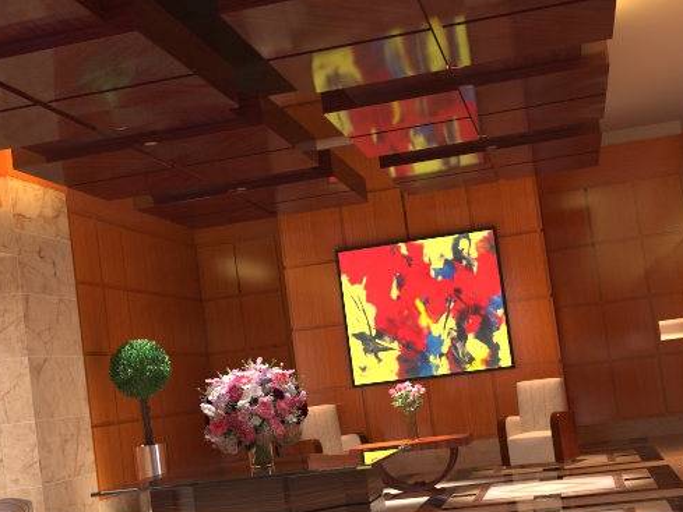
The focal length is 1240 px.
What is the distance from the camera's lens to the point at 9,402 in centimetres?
1124

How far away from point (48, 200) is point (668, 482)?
644cm

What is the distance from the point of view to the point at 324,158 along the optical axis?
1262cm

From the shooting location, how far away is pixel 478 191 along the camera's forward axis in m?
15.3

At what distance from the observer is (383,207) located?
1553 centimetres

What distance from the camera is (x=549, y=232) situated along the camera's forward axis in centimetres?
1729

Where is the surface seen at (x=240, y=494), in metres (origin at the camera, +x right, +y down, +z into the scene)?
(-0.56, 1.32, 6.78)

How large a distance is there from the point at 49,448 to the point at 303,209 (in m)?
4.59

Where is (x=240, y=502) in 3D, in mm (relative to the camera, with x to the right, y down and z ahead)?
(-555, 1366, 6775)

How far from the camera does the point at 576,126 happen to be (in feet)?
39.9

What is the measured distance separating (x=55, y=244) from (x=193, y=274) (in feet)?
18.7

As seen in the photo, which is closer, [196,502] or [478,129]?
[196,502]

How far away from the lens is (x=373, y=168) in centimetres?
1561

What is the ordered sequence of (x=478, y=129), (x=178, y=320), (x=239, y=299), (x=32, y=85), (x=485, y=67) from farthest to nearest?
(x=239, y=299), (x=178, y=320), (x=478, y=129), (x=485, y=67), (x=32, y=85)

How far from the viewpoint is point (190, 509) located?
707 centimetres

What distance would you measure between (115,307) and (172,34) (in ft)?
24.3

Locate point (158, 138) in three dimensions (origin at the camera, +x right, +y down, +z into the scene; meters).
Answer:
(-1.47, -0.94, 9.92)

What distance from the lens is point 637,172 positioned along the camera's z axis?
17.2 metres

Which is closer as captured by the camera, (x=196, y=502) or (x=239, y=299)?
(x=196, y=502)

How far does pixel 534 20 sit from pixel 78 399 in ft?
21.4

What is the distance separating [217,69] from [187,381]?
8.93 meters

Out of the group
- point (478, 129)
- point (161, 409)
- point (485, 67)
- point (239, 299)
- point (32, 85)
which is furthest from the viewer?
point (239, 299)

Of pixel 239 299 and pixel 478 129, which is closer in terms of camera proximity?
pixel 478 129
